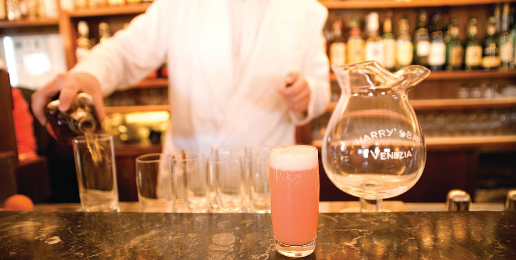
> From end to end, how long is the liquor bottle at <389, 44>?
0.246 meters
> What length does the glass pitcher have?
0.237 meters
> Whats the length of the green glass bottle at <437, 44>
0.250 meters
> Which lies at the greater depth: the glass pitcher or the green glass bottle at <437, 44>?
the green glass bottle
